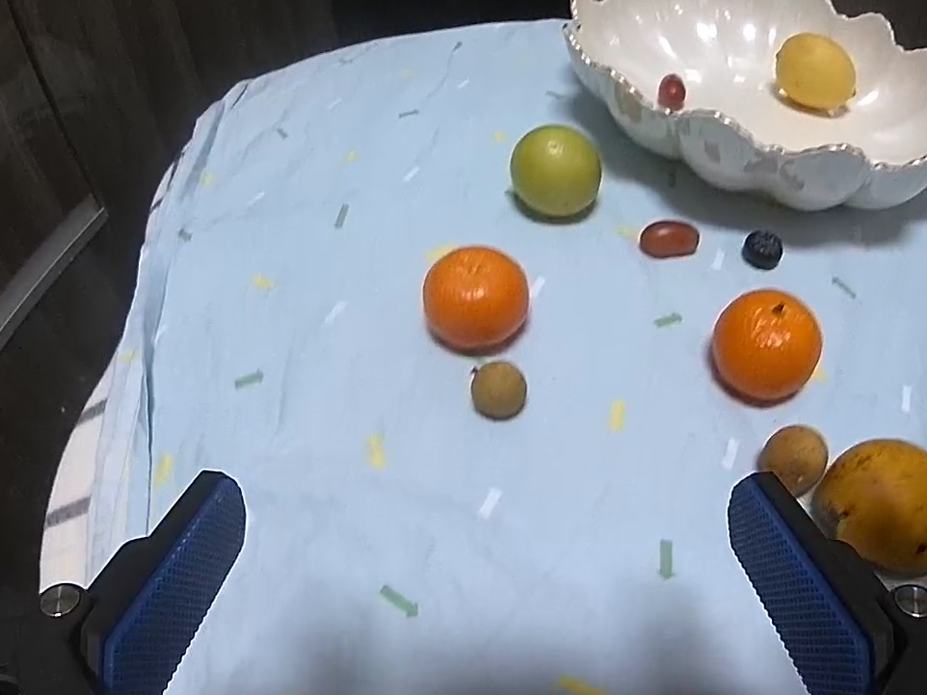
The green fruit located at <554, 164> — how wide is it in reality, in inches? Number only.
Answer: 2
I need the actual distance from the green fruit located at <554, 164> to the white scalloped bowl located at <849, 150>, not the on-screen one. Use inches. Number only.
Answer: 6
